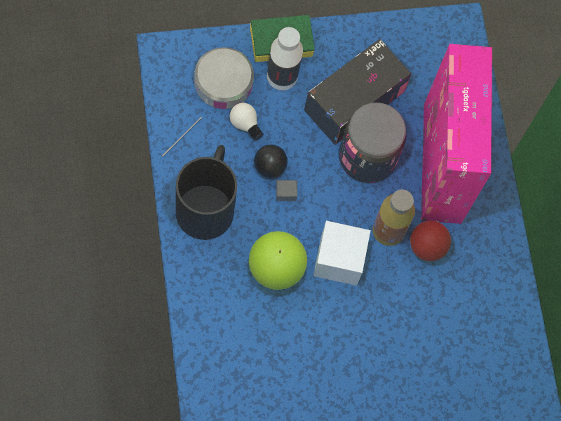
What is the depth value of the surface at (479, 128) (meters)?
1.90 m.
distance from camera to the ball at pixel (430, 241) (meters)?
2.00 m.
The jar at pixel (372, 142) — depth (meters)?
1.98 m.
Which sits closer to the camera, the box at pixel (356, 88) or the surface at (54, 350), in this frame?
The box at pixel (356, 88).
Tell me the distance from the viewpoint to the surface at (381, 68). Report lengths in meters.
2.07 m.
Is it more than 3 m from the camera to the surface at (305, 178)?
No.
Would you say the surface at (519, 154) or the surface at (306, 105) is farther from the camera?
The surface at (519, 154).
Along the viewing direction, how far away is the block at pixel (286, 190) (meters)?
2.05 m.
